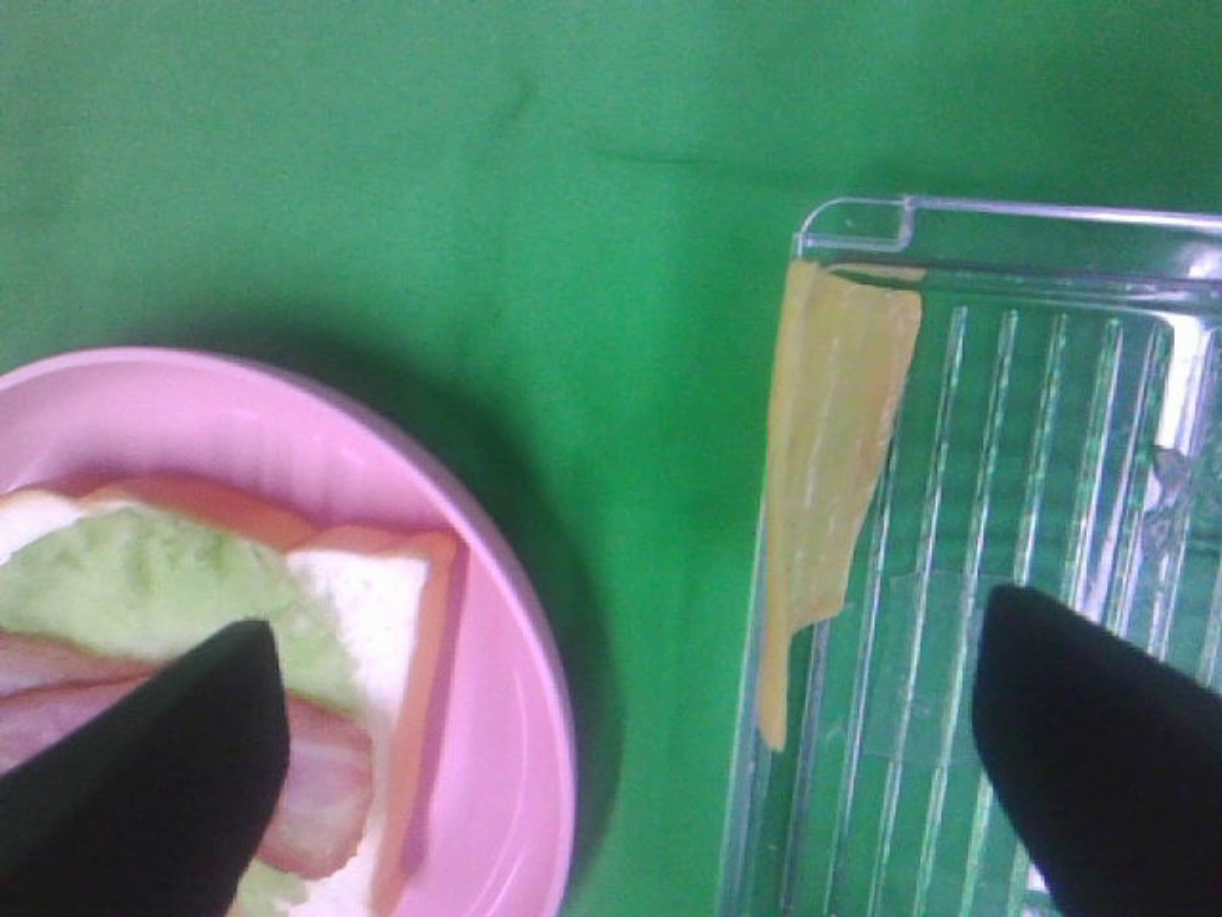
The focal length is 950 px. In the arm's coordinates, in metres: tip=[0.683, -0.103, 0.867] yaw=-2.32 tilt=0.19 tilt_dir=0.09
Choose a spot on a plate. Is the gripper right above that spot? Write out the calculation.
Plate: at (117, 411)
Going straight down, the gripper lands at: (671, 428)
Gap right in the image ≈ -0.150 m
Gap up in the image ≈ 0.000 m
Image right, in the arm's axes = (cos(yaw), sin(yaw)) = (cos(-2.32), sin(-2.32)) = (-0.681, -0.732)
Image up, in the arm's axes = (-sin(yaw), cos(yaw)) = (0.732, -0.681)
Move = gap right × image right + gap up × image up = -0.150 × (-0.681, -0.732) + 0.000 × (0.732, -0.681) = (0.102, 0.110) m
New position = tip + move = (0.683, -0.103) + (0.102, 0.110) = (0.785, 0.007) m
Length of the move = √(0.102² + 0.110²) = 0.150 m
Lined up (within 0.02 m)? 0.150 ≥ 0.02, so no
